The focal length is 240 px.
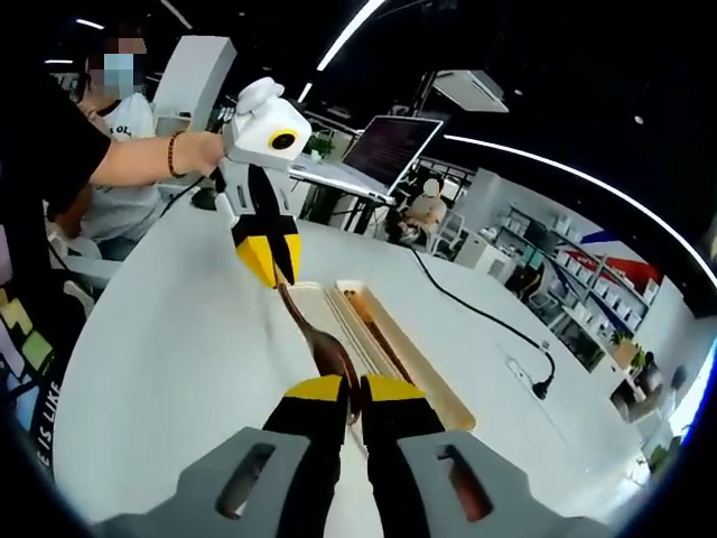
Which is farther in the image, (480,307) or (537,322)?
(537,322)

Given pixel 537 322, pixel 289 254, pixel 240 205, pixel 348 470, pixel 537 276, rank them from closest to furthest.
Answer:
pixel 348 470 < pixel 240 205 < pixel 289 254 < pixel 537 322 < pixel 537 276

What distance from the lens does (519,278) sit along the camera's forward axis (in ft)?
10.413

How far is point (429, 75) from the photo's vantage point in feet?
1.780

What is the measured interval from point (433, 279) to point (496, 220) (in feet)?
16.868

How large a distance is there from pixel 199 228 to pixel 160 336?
229 millimetres

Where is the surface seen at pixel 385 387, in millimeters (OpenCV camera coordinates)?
(13, 49, 89)

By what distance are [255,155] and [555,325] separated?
3183mm

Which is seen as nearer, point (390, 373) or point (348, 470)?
point (348, 470)

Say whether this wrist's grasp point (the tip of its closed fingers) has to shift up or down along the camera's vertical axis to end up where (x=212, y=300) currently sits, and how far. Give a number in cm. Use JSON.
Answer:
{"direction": "up", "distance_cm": 2.3}

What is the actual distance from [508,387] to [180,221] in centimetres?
58.4

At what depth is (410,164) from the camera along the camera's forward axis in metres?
0.505

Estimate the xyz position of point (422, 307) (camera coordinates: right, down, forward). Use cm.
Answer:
(11.8, 6.8, 40.1)

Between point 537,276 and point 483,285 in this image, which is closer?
point 483,285

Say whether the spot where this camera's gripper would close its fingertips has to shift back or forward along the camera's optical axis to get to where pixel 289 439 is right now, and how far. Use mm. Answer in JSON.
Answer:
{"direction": "back", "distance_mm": 75}

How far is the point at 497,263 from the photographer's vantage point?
3.112 metres

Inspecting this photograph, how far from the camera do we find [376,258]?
0.518m

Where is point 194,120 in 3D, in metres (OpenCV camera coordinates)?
(-3.019, -2.784, 2.984)

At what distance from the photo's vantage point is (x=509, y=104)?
2.252 metres

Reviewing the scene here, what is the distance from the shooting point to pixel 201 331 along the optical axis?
0.173m

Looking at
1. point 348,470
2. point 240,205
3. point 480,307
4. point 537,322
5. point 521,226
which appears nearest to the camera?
point 348,470

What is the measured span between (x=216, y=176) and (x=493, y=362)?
0.463 meters

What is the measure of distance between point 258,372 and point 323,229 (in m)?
0.414

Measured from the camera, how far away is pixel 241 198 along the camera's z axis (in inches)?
7.44

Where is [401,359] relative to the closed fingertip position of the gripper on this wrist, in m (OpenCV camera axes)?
(0.040, 0.046, 0.121)

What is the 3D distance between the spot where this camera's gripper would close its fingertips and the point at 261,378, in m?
0.101

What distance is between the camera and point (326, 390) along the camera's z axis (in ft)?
0.286
